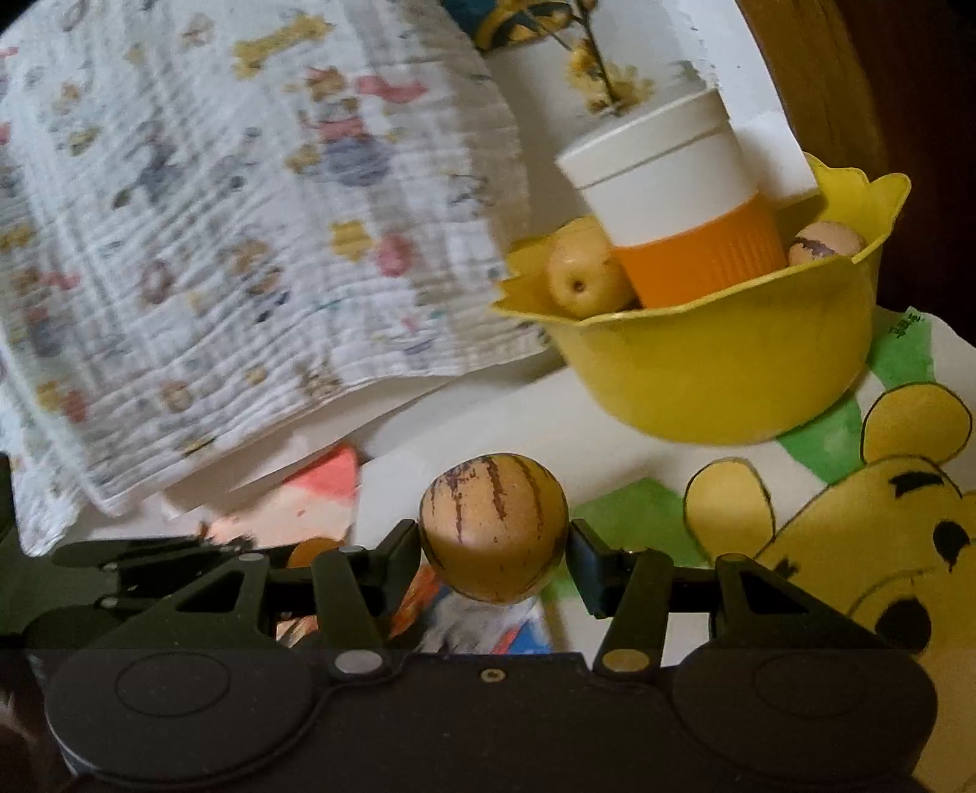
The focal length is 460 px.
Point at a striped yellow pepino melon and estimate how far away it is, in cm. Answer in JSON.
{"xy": [495, 525], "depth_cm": 12.5}
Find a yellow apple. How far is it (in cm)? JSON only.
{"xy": [586, 275], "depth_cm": 22.4}
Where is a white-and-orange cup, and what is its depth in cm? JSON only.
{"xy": [684, 226], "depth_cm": 15.9}
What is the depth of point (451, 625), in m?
0.198
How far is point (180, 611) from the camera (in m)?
0.062
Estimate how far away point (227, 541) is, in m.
0.373
